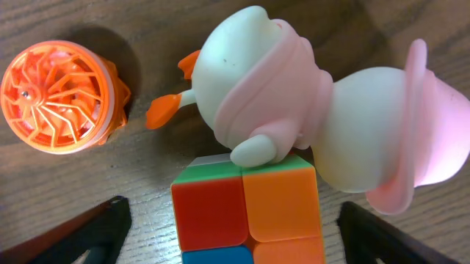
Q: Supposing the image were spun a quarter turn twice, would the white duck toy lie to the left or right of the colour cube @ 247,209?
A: Left
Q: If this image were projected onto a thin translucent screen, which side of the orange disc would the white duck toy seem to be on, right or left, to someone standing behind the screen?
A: Left
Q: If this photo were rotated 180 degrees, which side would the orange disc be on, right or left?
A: Right
